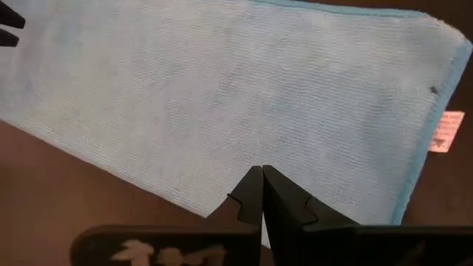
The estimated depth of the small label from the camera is 12.2 centimetres.
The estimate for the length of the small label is 2.3 centimetres.
